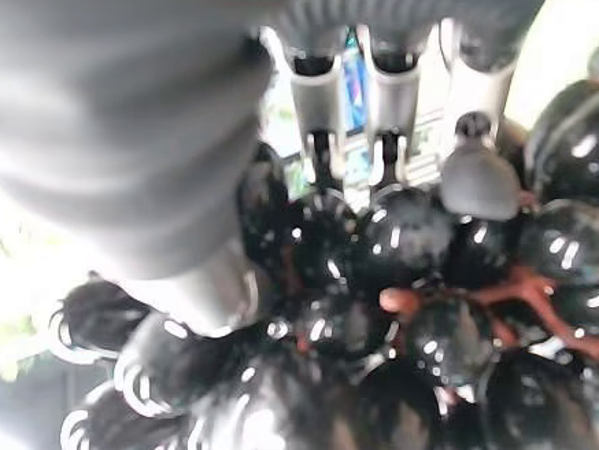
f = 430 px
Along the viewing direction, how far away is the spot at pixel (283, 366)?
I'd estimate 0.082 m.

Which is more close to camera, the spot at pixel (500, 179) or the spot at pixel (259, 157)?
Going with the spot at pixel (500, 179).

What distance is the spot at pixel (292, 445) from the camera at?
It's roughly 0.072 m from the lens.

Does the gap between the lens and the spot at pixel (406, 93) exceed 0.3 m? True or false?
False

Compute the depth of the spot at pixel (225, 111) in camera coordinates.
About 0.053 m from the camera.

